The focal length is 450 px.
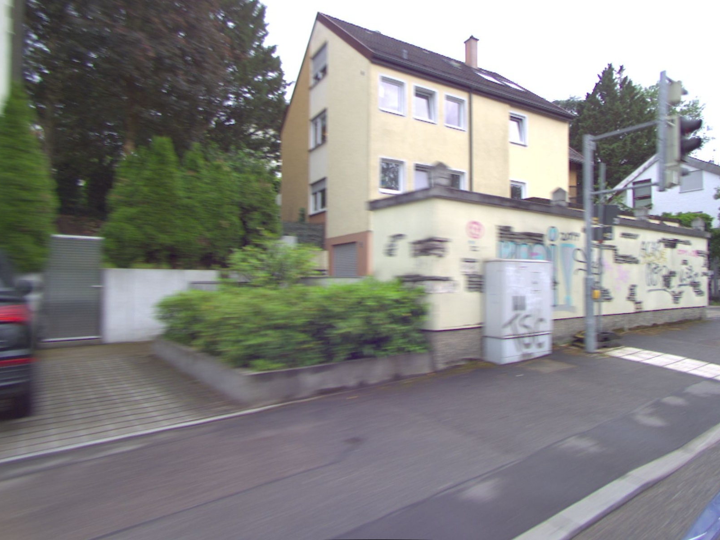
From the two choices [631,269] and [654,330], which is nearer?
[654,330]

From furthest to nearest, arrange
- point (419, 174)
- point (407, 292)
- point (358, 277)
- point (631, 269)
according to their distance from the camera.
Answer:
point (419, 174)
point (631, 269)
point (358, 277)
point (407, 292)

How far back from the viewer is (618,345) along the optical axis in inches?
286

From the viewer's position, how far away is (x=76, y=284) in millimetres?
9128

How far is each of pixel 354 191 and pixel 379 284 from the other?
924 centimetres

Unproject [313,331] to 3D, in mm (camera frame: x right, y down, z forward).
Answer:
(-634, 810, 6192)

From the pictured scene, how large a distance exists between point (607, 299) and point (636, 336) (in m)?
0.80

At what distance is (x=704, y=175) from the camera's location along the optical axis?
94.3ft

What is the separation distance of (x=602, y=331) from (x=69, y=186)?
28.3m

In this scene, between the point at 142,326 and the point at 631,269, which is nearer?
the point at 631,269

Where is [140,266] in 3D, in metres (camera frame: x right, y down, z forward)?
(-5.58, -0.09, 11.64)

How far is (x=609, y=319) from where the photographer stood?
8.41 meters

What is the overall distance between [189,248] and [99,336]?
8.04 ft

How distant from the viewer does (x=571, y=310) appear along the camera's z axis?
7733mm

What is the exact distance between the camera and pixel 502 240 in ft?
22.2

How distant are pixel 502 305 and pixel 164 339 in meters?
5.25

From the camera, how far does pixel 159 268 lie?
1072 centimetres

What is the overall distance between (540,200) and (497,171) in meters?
10.6

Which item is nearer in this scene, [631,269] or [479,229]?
[479,229]

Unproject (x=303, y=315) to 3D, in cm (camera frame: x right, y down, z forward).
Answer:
(-64, 51, 523)

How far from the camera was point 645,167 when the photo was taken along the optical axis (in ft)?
105

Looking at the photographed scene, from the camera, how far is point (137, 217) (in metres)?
9.55

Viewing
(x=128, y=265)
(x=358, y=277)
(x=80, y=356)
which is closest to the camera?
(x=358, y=277)
